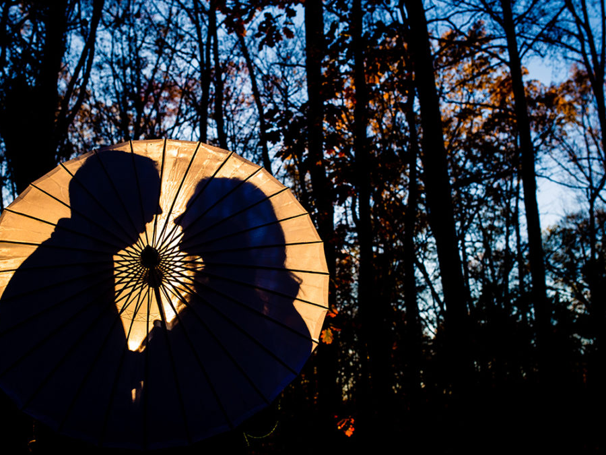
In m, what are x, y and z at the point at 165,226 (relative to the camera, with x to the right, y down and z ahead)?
(-0.88, -0.01, 2.52)

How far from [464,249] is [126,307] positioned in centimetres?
1526

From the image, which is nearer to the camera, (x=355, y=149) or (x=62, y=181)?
(x=62, y=181)

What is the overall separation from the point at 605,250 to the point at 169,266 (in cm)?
2034

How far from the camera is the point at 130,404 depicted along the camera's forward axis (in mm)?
2253

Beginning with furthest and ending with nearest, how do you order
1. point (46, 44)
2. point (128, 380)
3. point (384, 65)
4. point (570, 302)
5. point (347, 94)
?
1. point (570, 302)
2. point (347, 94)
3. point (384, 65)
4. point (46, 44)
5. point (128, 380)

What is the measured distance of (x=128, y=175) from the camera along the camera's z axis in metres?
2.49

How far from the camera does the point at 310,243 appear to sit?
2.78 m

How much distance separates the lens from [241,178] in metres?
2.73

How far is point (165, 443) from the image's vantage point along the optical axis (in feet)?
7.28

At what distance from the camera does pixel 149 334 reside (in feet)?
7.86

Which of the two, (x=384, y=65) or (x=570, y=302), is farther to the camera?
(x=570, y=302)

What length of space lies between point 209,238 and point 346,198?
279cm

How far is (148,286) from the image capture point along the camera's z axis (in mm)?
2451

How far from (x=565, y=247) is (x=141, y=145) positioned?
18237 mm

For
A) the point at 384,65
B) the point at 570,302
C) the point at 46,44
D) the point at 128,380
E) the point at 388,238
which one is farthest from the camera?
the point at 570,302

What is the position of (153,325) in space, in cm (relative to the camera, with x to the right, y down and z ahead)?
(-92, 60, 243)

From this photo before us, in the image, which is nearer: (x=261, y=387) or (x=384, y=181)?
(x=261, y=387)

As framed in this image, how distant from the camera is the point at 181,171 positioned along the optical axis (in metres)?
2.62

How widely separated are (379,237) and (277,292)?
7893 millimetres

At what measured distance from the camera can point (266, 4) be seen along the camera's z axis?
577 cm

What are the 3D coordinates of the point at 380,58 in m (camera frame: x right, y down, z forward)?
(1.08, -2.34, 5.52)

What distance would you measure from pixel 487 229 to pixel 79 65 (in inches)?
651
